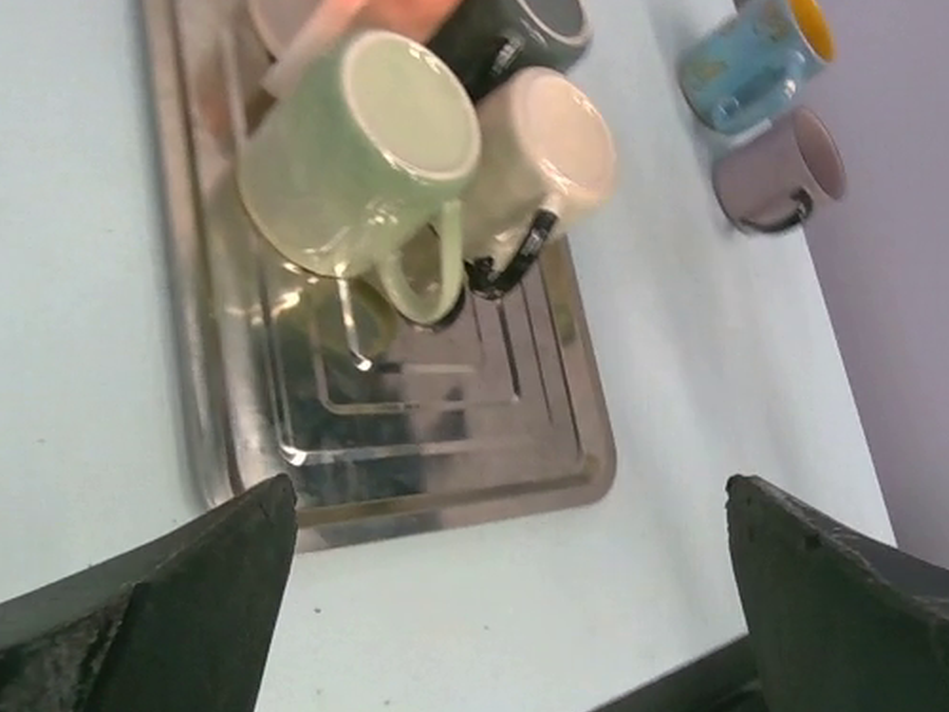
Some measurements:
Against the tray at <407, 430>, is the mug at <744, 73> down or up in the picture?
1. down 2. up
2. up
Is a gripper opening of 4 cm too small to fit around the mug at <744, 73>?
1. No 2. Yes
2. Yes
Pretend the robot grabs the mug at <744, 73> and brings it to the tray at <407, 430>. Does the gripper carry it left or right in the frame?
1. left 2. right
1. left
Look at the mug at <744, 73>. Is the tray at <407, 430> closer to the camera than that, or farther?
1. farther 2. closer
2. closer
